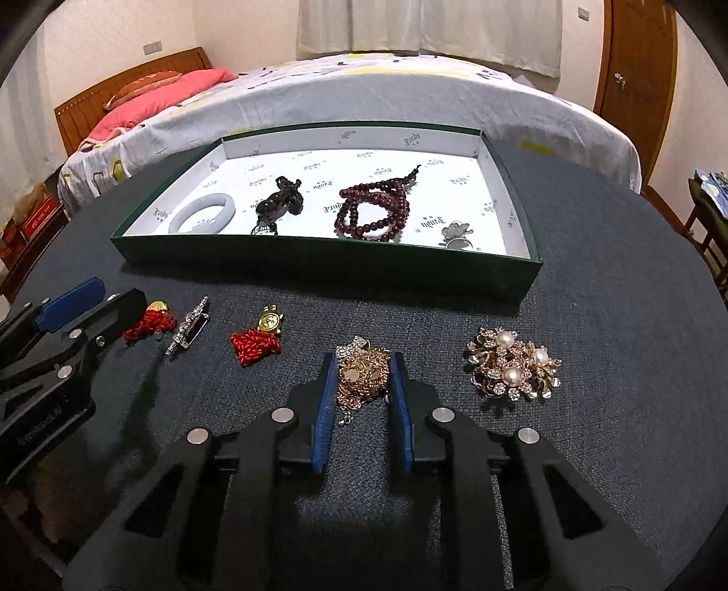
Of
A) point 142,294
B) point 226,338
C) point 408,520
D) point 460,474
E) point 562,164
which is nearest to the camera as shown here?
point 460,474

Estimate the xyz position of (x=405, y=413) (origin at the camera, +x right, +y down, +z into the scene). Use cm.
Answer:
(1.3, 3.7, 8.1)

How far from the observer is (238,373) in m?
0.130

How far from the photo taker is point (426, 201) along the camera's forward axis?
0.696ft

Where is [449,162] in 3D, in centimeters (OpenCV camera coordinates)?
(8.9, -13.5, 25.9)

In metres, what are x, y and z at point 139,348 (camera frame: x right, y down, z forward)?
(-0.149, 0.037, 0.140)

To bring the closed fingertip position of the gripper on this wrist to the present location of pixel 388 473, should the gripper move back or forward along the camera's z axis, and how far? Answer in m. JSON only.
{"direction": "back", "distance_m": 0.032}

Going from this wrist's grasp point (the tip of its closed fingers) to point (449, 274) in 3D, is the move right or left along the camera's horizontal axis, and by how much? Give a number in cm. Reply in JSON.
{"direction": "right", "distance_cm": 4.2}

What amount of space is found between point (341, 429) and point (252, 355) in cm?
5.7

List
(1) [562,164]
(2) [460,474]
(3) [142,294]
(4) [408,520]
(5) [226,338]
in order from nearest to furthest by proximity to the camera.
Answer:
(2) [460,474]
(4) [408,520]
(3) [142,294]
(5) [226,338]
(1) [562,164]

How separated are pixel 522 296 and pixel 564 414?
2.75 inches

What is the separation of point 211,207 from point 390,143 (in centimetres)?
20.1

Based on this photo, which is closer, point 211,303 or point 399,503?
point 399,503

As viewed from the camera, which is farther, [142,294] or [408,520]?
[142,294]

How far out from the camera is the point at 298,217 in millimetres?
209

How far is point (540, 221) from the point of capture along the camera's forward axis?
0.203 metres

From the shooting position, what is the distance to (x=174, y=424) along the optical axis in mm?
110

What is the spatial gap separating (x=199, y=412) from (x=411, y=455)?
4.35 inches

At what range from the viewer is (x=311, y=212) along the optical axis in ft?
0.695

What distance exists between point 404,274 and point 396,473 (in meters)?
0.096

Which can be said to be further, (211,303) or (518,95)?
(518,95)

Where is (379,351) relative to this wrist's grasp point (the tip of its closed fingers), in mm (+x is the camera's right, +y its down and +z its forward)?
(6, -9, 4)

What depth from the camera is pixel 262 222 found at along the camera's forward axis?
0.682 feet

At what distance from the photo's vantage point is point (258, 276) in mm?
170

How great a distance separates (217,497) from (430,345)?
0.113 meters

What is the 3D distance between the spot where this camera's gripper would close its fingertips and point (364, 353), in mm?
8

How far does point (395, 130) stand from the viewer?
26.7cm
